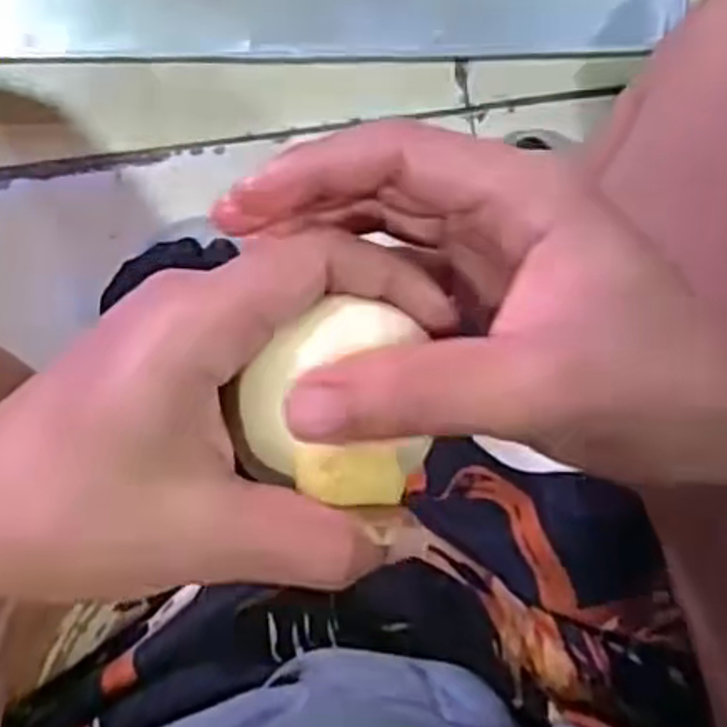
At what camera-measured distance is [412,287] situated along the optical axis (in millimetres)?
249

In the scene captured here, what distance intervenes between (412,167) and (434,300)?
36 millimetres

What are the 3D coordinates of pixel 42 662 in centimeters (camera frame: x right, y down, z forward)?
(-12.4, 11.3, 37.4)

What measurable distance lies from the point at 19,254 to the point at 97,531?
0.474 metres

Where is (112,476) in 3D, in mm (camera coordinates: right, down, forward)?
(-58, 25, 219)

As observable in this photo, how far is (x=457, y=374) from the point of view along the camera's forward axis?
22.1 centimetres

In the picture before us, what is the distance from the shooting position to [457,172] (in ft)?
0.778

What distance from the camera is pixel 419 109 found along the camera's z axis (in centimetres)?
66.4

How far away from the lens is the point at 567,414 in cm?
22.6

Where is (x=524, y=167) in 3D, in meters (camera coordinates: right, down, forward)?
(0.039, -0.049, 0.235)

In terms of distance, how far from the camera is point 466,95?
2.178 ft

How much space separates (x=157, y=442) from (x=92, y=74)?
47.2 centimetres

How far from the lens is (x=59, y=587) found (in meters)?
0.224

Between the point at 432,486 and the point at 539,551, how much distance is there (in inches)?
3.43

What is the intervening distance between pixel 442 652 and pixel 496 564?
0.044 m

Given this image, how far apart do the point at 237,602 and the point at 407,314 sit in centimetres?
18.8

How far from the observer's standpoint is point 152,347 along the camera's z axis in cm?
21.7

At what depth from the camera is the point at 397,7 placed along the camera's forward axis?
64.2 centimetres
